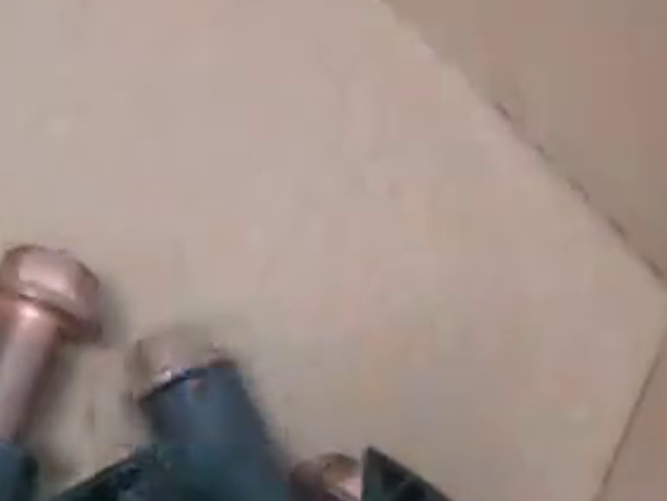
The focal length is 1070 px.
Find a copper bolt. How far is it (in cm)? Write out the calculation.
Position in the image: (39, 297)
Edge pixels: (22, 430), (42, 248)
Size in pixels = sqrt((42 - 22)^2 + (430 - 248)^2) = 183 px
Real size ≈ 2.7 cm
Depth = focal length * real size / size in pixels = 1070 * 2.7 / 183 = 15.8 cm
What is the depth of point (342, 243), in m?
0.20
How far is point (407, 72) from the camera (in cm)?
22.1
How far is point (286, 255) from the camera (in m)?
0.20
